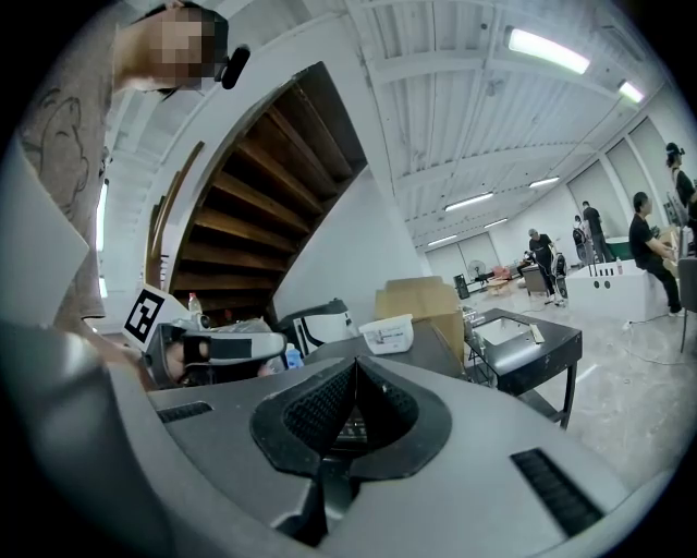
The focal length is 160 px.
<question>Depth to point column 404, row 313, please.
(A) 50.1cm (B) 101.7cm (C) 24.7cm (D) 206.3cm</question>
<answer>(B) 101.7cm</answer>
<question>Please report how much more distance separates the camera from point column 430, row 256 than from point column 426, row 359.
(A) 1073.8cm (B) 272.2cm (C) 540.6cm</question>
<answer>(C) 540.6cm</answer>
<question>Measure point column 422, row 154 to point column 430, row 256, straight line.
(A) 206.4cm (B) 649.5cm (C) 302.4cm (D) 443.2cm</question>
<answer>(D) 443.2cm</answer>
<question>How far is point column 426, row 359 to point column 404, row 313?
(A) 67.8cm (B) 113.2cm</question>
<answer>(A) 67.8cm</answer>
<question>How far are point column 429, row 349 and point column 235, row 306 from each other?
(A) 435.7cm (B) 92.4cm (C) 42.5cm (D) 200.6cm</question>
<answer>(D) 200.6cm</answer>
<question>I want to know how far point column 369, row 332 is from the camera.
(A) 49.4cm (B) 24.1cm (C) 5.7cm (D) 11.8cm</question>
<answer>(A) 49.4cm</answer>
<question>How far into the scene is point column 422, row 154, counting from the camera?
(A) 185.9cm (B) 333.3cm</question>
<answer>(A) 185.9cm</answer>
